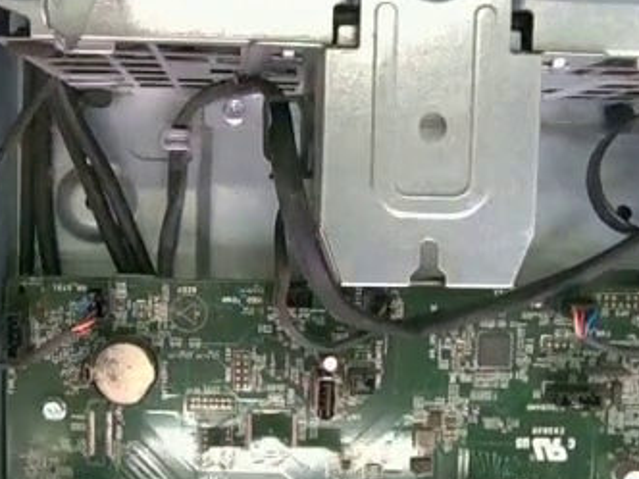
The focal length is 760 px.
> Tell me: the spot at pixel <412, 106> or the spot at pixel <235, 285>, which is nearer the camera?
the spot at pixel <412, 106>
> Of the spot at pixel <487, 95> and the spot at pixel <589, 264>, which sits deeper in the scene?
the spot at pixel <589, 264>
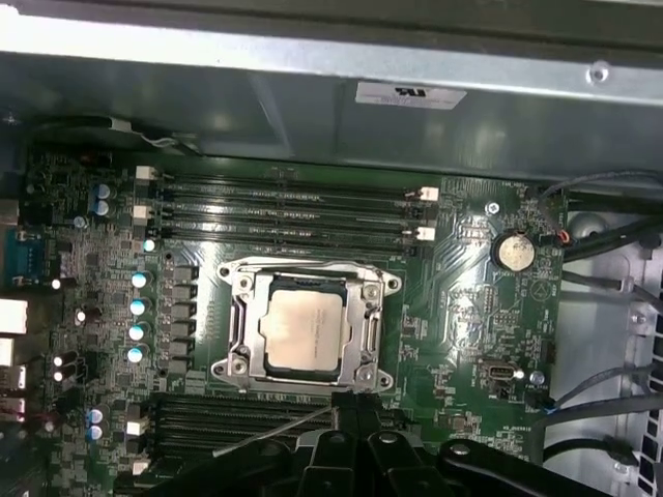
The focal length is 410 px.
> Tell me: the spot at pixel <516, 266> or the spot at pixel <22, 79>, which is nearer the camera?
the spot at pixel <22, 79>
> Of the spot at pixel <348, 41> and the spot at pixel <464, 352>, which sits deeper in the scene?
the spot at pixel <464, 352>
